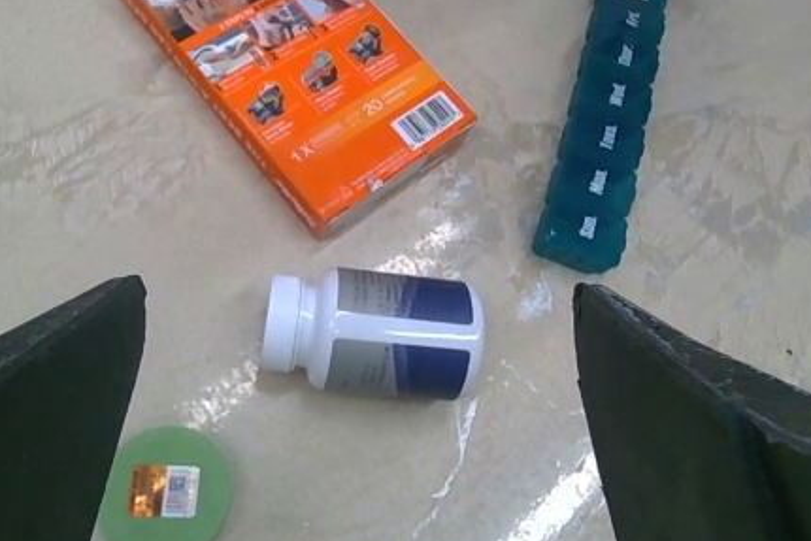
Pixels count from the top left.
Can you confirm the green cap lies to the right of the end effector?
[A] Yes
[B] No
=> [B] No
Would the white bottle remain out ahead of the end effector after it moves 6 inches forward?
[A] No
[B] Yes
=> [A] No
